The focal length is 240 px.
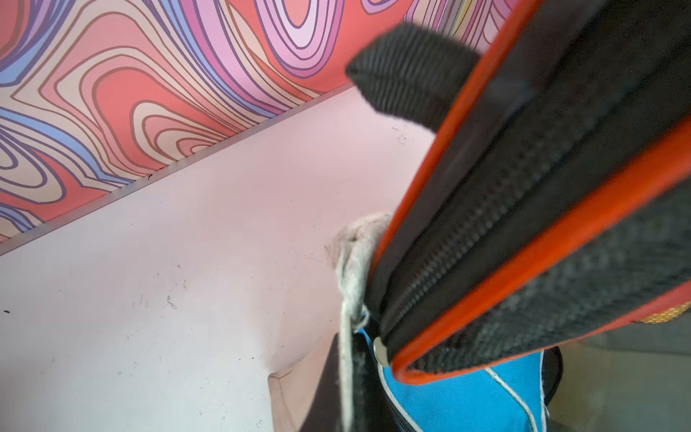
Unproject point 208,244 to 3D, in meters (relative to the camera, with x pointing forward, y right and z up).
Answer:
(0.389, -0.222, -0.048)

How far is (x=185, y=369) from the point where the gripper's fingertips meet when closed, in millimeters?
335

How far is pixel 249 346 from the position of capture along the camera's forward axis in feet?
1.089

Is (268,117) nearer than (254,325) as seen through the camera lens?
No

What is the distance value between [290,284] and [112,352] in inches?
9.35

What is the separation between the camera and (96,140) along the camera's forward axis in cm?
36.6

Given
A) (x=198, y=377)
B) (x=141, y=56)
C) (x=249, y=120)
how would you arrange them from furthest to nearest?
(x=249, y=120), (x=141, y=56), (x=198, y=377)

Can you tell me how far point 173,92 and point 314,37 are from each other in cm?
27.5

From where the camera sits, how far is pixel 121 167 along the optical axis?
0.413m

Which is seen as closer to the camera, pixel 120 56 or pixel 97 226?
pixel 120 56

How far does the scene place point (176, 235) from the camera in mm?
391

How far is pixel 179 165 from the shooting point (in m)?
0.467

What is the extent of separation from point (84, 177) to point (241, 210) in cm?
24.5

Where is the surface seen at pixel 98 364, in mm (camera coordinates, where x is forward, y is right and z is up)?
(309, -318, -182)

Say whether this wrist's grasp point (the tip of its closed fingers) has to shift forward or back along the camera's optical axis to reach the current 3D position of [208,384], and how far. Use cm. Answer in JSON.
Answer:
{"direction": "forward", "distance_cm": 21.4}

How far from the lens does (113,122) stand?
365 mm

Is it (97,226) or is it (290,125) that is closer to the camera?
(97,226)

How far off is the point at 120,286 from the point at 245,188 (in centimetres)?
22.2

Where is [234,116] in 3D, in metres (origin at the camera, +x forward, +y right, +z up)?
(0.485, -0.226, 0.180)

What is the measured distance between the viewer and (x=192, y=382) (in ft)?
1.013

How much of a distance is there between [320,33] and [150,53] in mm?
295

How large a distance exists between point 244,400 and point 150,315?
6.82 inches

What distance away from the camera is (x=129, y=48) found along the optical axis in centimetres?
32.1

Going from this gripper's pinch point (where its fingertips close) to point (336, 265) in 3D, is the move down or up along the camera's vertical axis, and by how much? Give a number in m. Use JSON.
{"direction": "up", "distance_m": 0.030}

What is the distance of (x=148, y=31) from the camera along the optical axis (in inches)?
12.72

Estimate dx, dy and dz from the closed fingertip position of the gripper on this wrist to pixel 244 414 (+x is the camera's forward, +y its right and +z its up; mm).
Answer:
(204, -127, -184)

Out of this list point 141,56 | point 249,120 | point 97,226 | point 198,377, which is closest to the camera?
point 198,377
